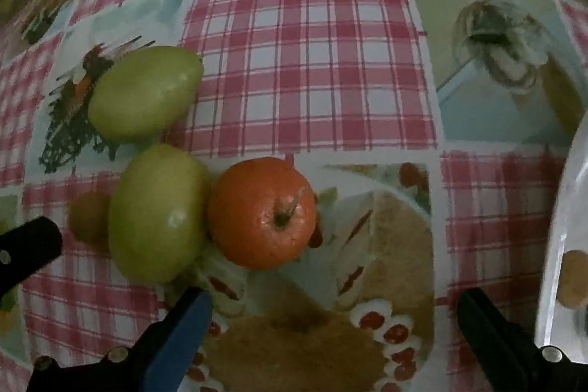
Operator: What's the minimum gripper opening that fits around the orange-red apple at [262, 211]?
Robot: 1.4 inches.
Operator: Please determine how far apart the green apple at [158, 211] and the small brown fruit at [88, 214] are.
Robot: 1.9 inches.
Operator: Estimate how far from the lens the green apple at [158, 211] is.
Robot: 3.3 inches.
